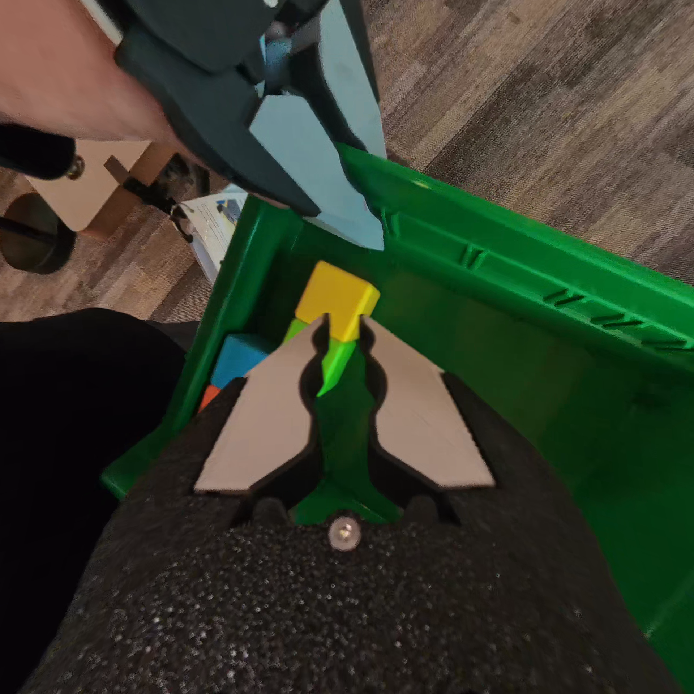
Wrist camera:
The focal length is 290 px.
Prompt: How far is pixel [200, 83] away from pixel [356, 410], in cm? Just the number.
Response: 19.6

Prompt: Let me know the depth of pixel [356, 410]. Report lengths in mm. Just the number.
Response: 226

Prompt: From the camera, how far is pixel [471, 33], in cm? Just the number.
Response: 104.7

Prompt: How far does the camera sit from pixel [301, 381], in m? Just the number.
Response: 0.093

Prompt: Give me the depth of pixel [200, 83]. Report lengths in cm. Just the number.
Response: 8.1

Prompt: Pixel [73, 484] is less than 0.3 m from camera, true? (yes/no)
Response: Yes

